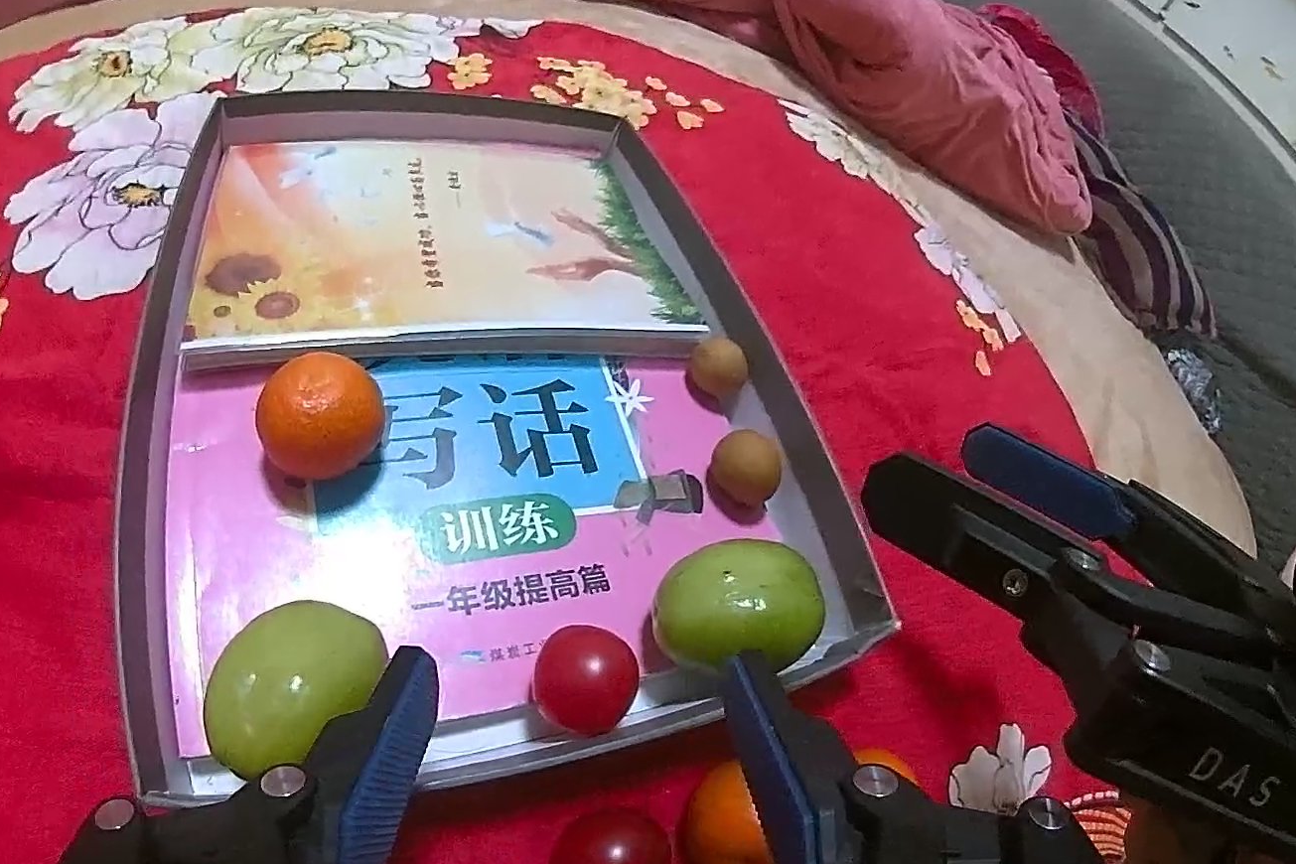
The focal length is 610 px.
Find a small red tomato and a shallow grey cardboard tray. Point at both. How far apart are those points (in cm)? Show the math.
Small red tomato: at (585, 678), depth ~ 15.2 cm
Shallow grey cardboard tray: at (148, 459), depth ~ 14.6 cm
Gap in the image plane ~ 14.1 cm
Depth gap = 15.2 - 14.6 = 0.6 cm
Straight-line distance = sqrt(gap in the image plane**2 + depth gap**2) = sqrt(14.1**2 + 0.6**2) = 14.1 cm
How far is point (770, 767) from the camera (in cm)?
8.4
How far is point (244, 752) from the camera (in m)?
0.106
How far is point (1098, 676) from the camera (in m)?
0.070
